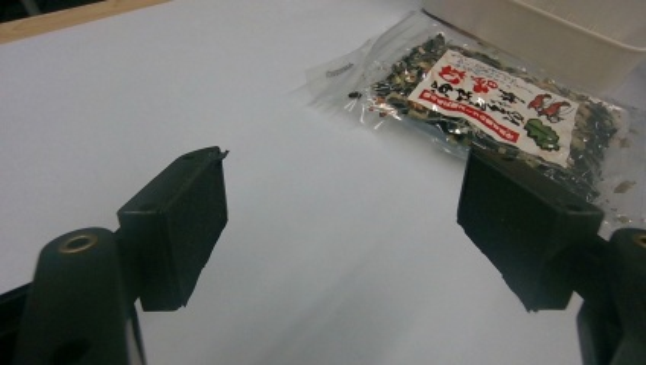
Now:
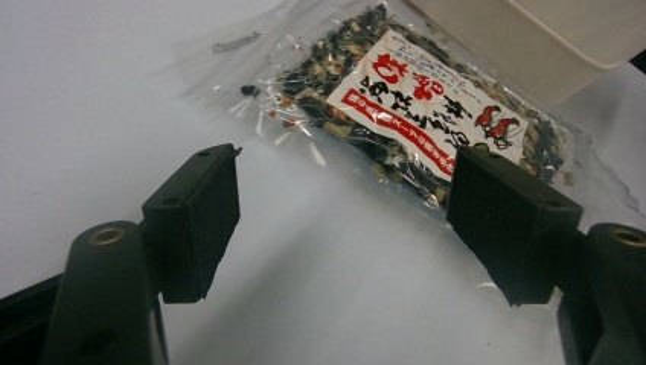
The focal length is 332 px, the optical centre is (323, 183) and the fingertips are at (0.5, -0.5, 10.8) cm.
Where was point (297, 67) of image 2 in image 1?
[384, 79]
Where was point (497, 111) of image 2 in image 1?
[548, 98]
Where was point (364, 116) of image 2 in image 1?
[437, 105]
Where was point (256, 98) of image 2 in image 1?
[360, 99]
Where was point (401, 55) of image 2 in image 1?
[460, 65]
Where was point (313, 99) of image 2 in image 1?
[396, 99]
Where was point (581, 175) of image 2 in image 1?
[637, 139]
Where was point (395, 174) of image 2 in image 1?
[465, 140]
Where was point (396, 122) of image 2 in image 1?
[461, 107]
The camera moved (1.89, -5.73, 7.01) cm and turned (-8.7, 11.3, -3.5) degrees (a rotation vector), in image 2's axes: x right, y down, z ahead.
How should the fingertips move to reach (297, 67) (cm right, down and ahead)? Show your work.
Match in image 1: (384, 79)
Lens distortion: small
With the camera's turn undone = (384, 79) rotated by (8.7, -11.3, 3.5) degrees = (327, 25)
Disparity in y = 25 - 67 = -42 px
Pixels from centre = 25 - 183 = -158 px
Depth = (focal length * move down - pixels from centre * move ahead) / disparity = (332 * (-5.73) - (-158) * 7.01) / (-42) = (-1902.36 - (-1107.58)) / (-42) = -794.78 / (-42) = 18.9 cm
Right of the camera = (x - centre x) * depth / focal length = (297 - 323) * 18.9 / 332 = -1.5 cm
Down from the camera = (y - centre y) * depth / focal length = (67 - 183) * 18.9 / 332 = -6.6 cm
Offset = (right, down, depth) - fingertips = (-1.5, -6.6, 18.9) - (0.5, -0.5, 10.8) = (-2.0, -6.1, 8.1) cm
Between the fingers? no
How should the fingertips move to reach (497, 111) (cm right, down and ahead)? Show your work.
Match in image 1: (548, 98)
Lens distortion: small
With the camera's turn undone = (548, 98) rotated by (8.7, -11.3, 3.5) degrees = (476, 65)
Disparity in y = 65 - 111 = -46 px
Pixels from centre = 65 - 183 = -118 px
Depth = (focal length * move down - pixels from centre * move ahead) / disparity = (332 * (-5.73) - (-118) * 7.01) / (-46) = (-1902.36 - (-827.18)) / (-46) = -1075.18 / (-46) = 23.4 cm
Right of the camera = (x - centre x) * depth / focal length = (497 - 323) * 23.4 / 332 = 12.3 cm
Down from the camera = (y - centre y) * depth / focal length = (111 - 183) * 23.4 / 332 = -5.1 cm
Offset = (right, down, depth) - fingertips = (12.3, -5.1, 23.4) - (0.5, -0.5, 10.8) = (11.8, -4.6, 12.6) cm
Between the fingers? no
